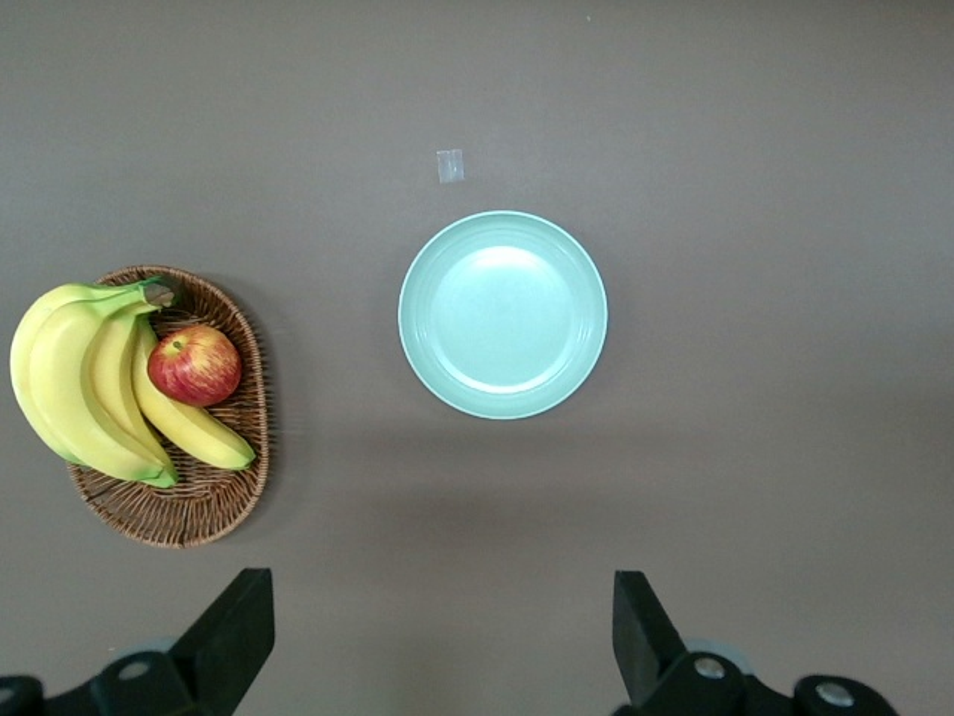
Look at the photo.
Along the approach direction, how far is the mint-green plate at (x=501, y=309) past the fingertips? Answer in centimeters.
The forward offset of the mint-green plate at (x=501, y=309) from the gripper's fingertips along the gripper's axis is 41.2 cm.
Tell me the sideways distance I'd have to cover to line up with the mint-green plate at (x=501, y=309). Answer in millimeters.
The TCP must translate sideways to align with the mint-green plate at (x=501, y=309), by 29 mm to the right.
